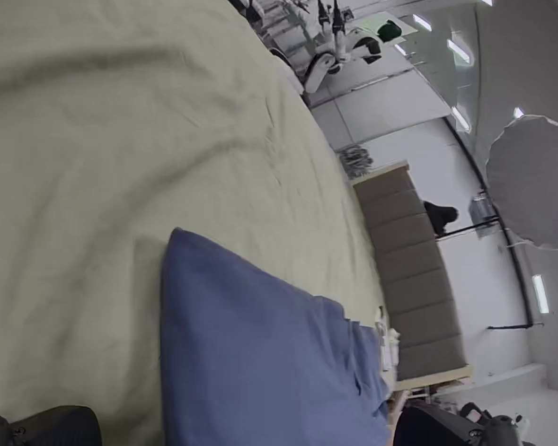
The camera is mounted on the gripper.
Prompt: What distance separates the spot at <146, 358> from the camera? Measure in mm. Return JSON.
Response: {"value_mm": 94}

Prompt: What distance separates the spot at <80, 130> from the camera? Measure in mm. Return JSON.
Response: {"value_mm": 104}

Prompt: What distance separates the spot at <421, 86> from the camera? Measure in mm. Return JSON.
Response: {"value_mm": 2869}

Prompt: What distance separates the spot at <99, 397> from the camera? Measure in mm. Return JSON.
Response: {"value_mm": 67}

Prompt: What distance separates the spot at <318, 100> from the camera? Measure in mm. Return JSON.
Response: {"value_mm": 3593}

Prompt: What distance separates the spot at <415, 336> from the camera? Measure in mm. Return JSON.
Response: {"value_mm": 1062}

